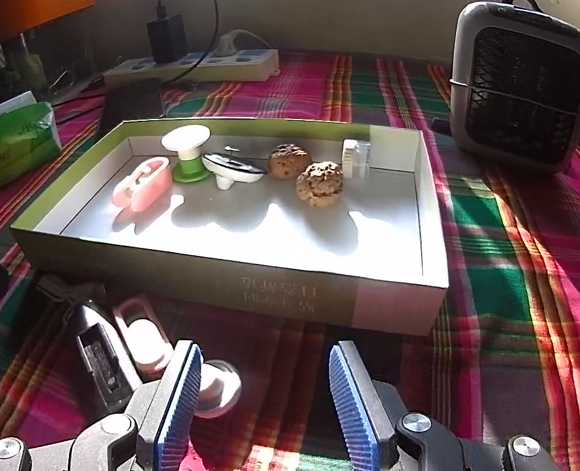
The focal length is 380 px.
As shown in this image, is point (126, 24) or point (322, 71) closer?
point (322, 71)

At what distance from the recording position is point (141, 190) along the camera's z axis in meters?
0.245

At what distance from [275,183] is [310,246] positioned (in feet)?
0.226

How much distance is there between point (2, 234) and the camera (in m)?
0.246

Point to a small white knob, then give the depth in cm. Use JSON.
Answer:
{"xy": [219, 388], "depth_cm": 13.6}

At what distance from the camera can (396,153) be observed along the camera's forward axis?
265 mm

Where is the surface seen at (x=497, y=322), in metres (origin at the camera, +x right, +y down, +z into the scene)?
(0.108, 0.043, 0.172)

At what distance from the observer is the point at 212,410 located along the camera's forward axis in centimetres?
13.4

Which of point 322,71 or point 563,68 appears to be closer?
point 563,68

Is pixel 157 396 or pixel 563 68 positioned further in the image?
pixel 563 68

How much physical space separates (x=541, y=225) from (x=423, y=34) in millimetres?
414

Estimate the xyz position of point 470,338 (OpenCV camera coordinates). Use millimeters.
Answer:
(89, 48, 165)

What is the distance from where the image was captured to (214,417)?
0.470ft

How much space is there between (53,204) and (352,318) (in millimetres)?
207

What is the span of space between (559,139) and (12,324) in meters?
0.413

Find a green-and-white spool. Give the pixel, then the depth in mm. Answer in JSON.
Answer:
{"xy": [188, 157], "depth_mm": 269}

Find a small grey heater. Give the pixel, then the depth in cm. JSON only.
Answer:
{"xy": [521, 83], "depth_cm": 23.7}

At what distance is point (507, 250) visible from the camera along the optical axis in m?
0.211

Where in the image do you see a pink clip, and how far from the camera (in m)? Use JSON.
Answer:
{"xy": [142, 188], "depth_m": 0.245}

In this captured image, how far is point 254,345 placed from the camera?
17.1cm

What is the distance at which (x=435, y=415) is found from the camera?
140 mm

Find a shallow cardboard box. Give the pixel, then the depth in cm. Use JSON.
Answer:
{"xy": [228, 290], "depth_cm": 17.2}
